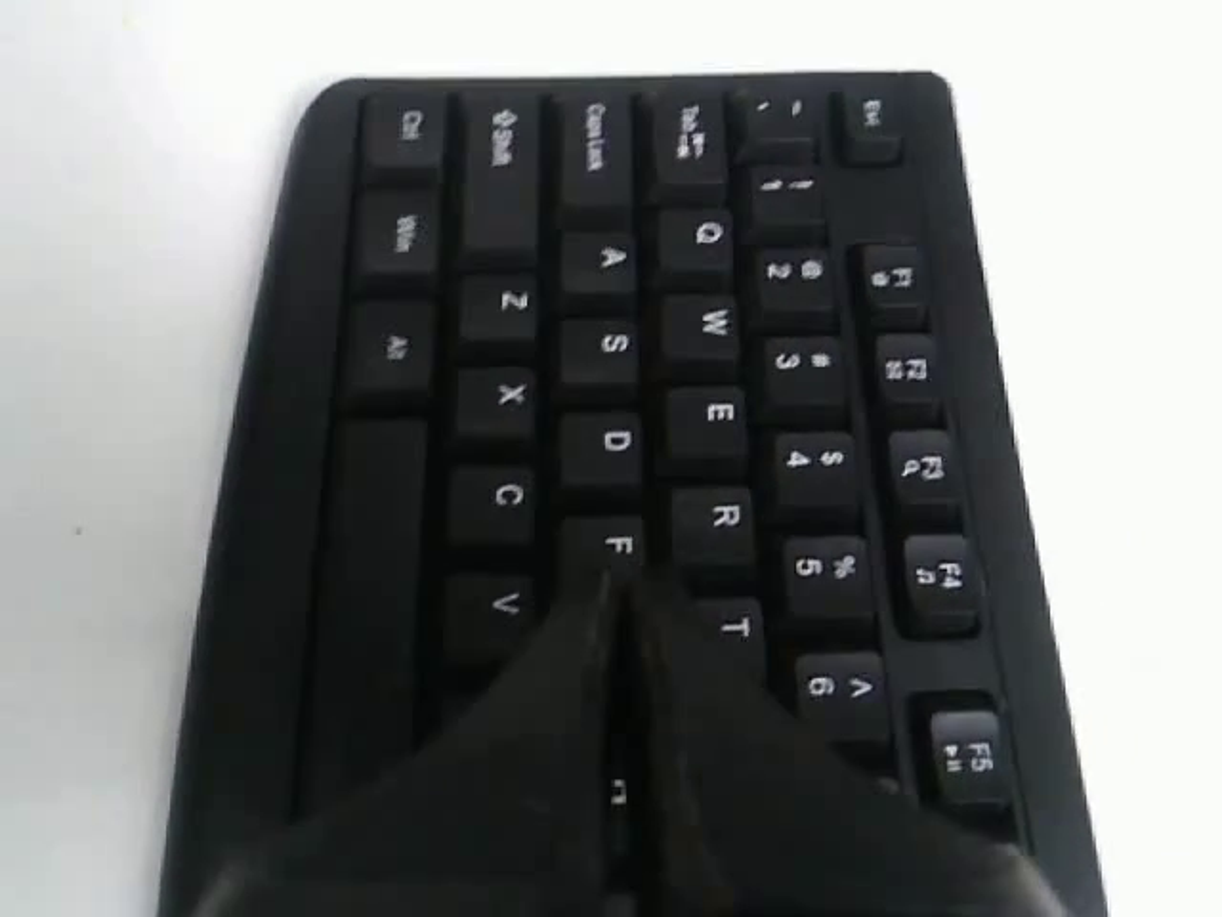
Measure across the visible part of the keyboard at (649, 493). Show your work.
Real size ≈ 14.4 cm
Opposite edges: (219, 495), (1021, 493)
Size in pixels = sqrt((1021 - 219)^2 + (495 - 493)^2) = 802 px
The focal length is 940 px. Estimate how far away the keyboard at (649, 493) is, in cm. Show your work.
Depth = focal length * real size / size in pixels = 940 * 14.4 / 802 = 16.9 cm
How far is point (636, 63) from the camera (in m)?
0.22
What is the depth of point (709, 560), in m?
0.16
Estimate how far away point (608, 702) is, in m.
0.09
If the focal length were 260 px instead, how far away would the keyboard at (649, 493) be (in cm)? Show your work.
Depth = focal length * real size / size in pixels = 260 * 14.4 / 802 = 4.7 cm
